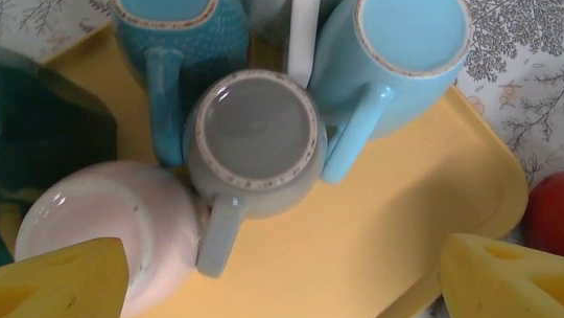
[request] Would a small move of the gripper to the camera's left take it farther from the light blue mug near 393,44?
[reply] Yes.
[request] Does moving the light blue mug near 393,44 to the image centre require increasing its x-coordinate?
[reply] No.
